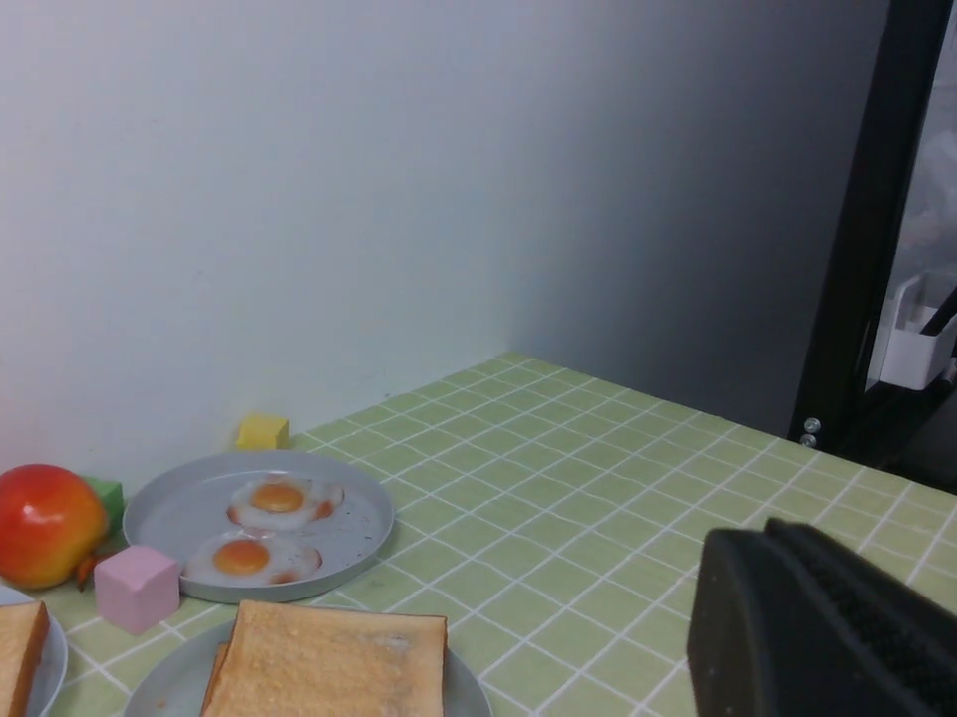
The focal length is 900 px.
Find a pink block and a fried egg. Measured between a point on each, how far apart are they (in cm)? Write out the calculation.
Pink block: pixel (138, 576), depth ≈ 54.5 cm
Fried egg: pixel (279, 501), depth ≈ 70.6 cm
Difference across the image ≈ 6.5 cm
Depth difference = 70.6 - 54.5 = 16.1 cm
Distance = sqrt(difference across the image^2 + depth difference^2) = sqrt(6.5^2 + 16.1^2) = 17.4 cm
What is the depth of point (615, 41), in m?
1.003
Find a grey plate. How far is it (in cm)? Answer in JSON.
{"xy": [172, 519], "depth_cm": 67.9}
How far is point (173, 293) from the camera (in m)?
0.671
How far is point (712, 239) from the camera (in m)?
1.341
